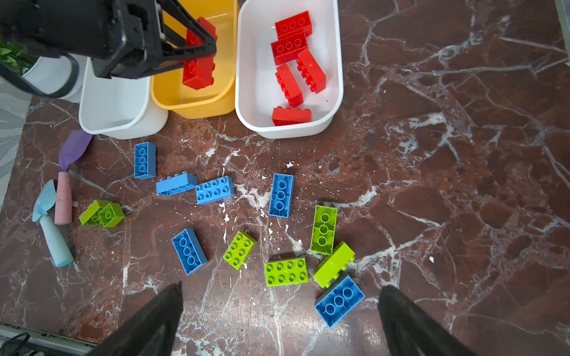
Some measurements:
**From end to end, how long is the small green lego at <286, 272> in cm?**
6.3 cm

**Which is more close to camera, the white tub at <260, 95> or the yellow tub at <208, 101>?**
the yellow tub

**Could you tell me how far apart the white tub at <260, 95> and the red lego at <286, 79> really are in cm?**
6.2 cm

